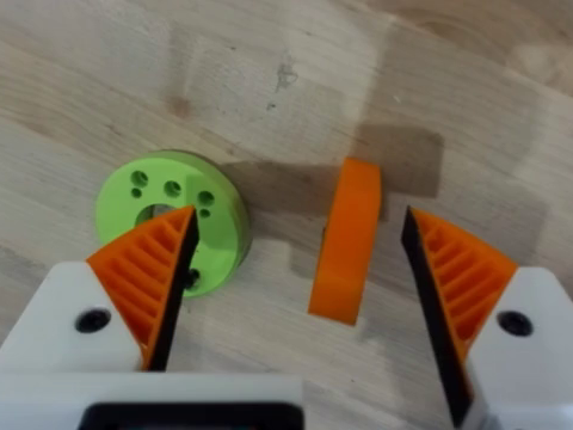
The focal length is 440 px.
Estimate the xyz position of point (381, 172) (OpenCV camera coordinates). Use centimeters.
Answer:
(5.2, -2.3, 23.7)

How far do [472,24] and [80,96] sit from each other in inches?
8.28

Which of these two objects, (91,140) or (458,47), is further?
(91,140)

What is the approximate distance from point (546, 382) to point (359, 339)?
18.8 centimetres

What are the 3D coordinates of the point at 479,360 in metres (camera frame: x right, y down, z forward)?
(0.047, 0.035, 0.106)

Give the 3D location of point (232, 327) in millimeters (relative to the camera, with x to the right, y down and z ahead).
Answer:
(-37, 76, 296)

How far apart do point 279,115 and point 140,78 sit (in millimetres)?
79

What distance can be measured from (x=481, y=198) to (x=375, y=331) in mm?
106

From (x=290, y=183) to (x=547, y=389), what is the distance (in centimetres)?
17.0

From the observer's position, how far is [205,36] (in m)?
0.224

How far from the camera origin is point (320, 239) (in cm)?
25.9

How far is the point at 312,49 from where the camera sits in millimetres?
218

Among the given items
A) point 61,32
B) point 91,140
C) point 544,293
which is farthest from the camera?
point 91,140

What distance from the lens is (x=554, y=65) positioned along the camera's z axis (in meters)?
0.203

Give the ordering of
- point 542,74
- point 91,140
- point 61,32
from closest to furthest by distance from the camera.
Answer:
point 542,74
point 61,32
point 91,140

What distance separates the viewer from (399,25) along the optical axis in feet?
0.681

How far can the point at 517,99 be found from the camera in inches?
8.33

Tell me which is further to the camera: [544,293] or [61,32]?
[61,32]

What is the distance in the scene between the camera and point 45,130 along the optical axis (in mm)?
261

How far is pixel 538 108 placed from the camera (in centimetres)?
21.1

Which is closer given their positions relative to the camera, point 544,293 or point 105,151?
point 544,293

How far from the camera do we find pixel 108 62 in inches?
9.38

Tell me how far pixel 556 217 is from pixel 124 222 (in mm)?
239
